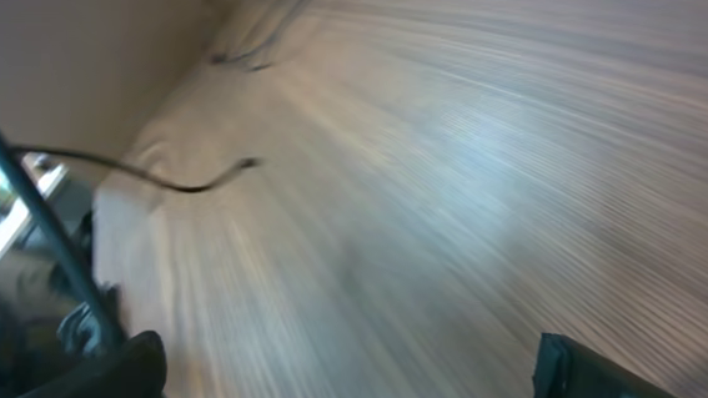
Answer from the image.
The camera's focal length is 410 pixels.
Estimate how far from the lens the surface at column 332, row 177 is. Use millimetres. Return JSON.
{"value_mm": 369}
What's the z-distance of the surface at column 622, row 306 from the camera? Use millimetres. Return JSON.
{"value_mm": 188}
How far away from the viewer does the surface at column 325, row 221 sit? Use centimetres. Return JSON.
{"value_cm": 34.8}
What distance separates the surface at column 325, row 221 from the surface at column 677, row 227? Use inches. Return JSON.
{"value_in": 9.4}
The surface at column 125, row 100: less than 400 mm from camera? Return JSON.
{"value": false}
